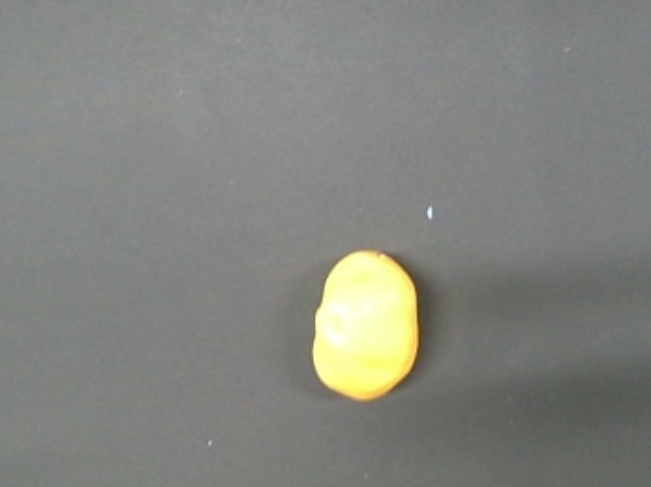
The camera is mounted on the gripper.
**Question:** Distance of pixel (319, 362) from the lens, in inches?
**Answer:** Roughly 16.8 in.

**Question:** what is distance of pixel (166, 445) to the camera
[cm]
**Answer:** Roughly 49.2 cm from the viewpoint.

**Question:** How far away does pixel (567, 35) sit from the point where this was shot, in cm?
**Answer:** I'd estimate 42.7 cm.

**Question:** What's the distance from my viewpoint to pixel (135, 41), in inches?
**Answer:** Approximately 17.9 in.

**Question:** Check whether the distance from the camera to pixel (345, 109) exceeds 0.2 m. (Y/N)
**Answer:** Y.

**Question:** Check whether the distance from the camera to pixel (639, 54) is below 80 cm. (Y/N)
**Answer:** Y.

